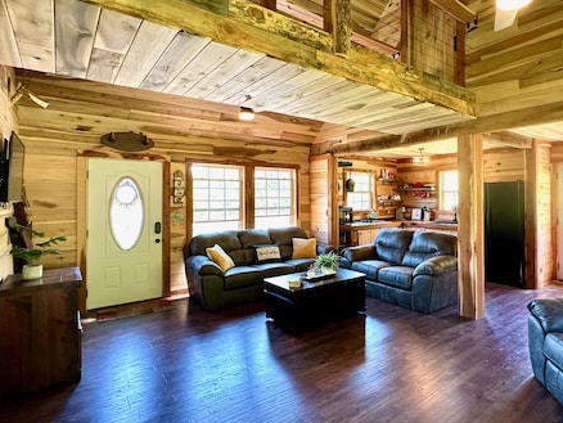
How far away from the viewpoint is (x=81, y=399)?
2871 mm

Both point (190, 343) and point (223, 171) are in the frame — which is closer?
point (190, 343)

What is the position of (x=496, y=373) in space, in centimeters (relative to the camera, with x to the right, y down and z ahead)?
(187, 139, 276)

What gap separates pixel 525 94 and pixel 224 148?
4.51m

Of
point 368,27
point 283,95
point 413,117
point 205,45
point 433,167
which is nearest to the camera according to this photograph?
point 205,45

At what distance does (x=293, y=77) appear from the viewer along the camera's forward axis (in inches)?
100.0

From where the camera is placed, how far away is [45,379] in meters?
3.06

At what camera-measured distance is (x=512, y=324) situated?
375cm

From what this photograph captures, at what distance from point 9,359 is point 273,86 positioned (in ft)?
9.63

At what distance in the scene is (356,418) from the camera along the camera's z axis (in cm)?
234

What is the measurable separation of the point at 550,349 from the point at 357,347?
1659mm

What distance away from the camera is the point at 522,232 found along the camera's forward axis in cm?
518

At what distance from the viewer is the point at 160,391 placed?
2891 millimetres

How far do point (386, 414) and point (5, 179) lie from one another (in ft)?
11.5

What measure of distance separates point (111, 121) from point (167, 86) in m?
2.62

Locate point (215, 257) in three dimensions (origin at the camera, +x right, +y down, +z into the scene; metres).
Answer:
(-0.91, 0.65, 5.16)

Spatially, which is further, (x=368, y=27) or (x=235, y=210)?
(x=235, y=210)

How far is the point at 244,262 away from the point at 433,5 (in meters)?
4.33

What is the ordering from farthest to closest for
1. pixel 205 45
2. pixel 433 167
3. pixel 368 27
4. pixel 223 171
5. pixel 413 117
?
pixel 433 167
pixel 223 171
pixel 368 27
pixel 413 117
pixel 205 45

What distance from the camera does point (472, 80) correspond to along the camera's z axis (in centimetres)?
370

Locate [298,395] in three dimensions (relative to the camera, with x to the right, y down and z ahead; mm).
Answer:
(160, 1394, 2666)

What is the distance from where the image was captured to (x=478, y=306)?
397 centimetres
